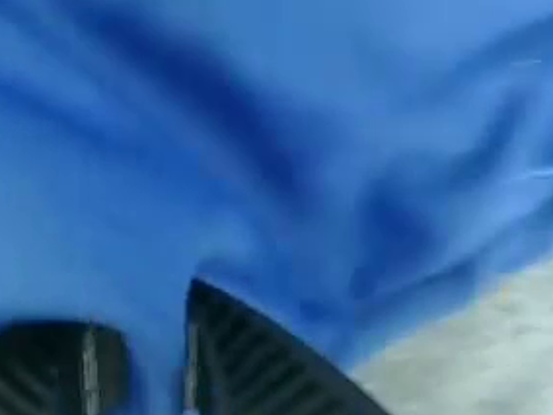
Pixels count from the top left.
> Which is farther from the spot the photo was taken from, point <516, 49> or point <104, 355>?
Point <516, 49>.
> How far are point <520, 404> and point <104, 355> from each other? Measure in inches.
4.3 in.
> Of point <417, 47> and point <520, 404>, which sits deeper in the scene?
Point <520, 404>.
> Please report the distance between the lens and point <283, 129>. Measure in inches.
5.9 in.
> what depth is point <380, 293> at
Measure in inches.
6.5 in.
> In the actual world, point <516, 49> is how far from point <417, 47>? Measure in inches.
0.6 in.
> Estimate depth: point <481, 164>. Measure in inches.
6.1 in.
